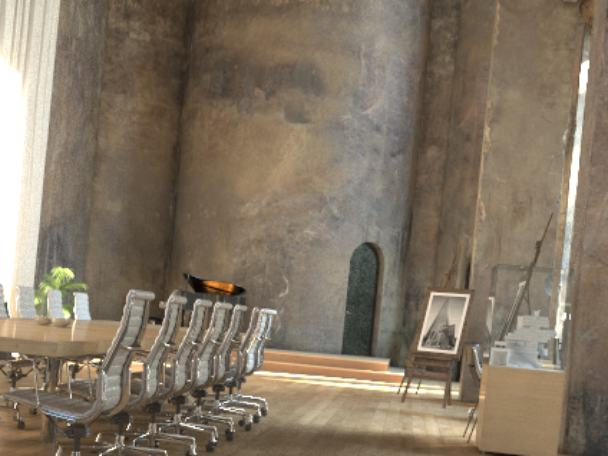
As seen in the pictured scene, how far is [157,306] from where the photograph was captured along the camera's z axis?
2670cm

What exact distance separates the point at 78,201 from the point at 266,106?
416cm

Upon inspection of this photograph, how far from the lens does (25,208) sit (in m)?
20.6

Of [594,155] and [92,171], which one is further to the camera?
[92,171]

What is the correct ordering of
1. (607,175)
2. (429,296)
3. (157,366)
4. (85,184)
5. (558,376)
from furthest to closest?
(85,184), (429,296), (607,175), (558,376), (157,366)

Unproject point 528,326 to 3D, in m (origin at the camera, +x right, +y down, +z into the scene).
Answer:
(4.54, 2.03, 26.44)

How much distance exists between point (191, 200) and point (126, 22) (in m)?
3.88

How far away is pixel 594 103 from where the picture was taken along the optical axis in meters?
11.5

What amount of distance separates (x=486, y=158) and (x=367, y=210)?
287 inches

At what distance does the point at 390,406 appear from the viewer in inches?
609

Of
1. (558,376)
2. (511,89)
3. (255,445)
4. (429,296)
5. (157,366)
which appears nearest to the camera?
(157,366)

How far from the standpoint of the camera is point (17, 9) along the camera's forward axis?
1956 cm

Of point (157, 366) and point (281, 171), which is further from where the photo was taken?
point (281, 171)

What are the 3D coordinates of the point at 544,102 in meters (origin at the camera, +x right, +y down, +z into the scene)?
(3.31, -1.72, 18.38)

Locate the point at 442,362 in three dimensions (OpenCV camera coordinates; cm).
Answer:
(176, 173, 1646)

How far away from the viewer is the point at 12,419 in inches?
365

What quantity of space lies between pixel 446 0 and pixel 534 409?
17.9 meters

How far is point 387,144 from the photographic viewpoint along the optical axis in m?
25.8

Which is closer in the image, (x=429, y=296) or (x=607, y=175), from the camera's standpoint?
(x=607, y=175)

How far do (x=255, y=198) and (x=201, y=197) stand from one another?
1337 mm

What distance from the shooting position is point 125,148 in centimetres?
2600

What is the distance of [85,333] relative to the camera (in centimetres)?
716

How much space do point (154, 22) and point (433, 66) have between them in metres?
5.88
